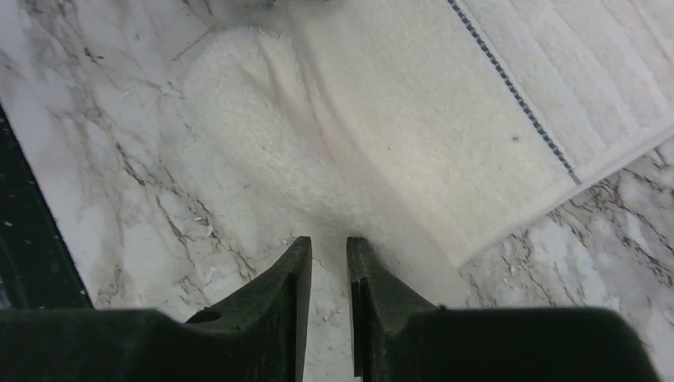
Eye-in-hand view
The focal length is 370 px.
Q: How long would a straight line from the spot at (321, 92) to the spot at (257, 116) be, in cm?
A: 3.8cm
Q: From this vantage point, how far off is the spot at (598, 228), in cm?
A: 16.9cm
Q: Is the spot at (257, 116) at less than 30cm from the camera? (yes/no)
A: yes
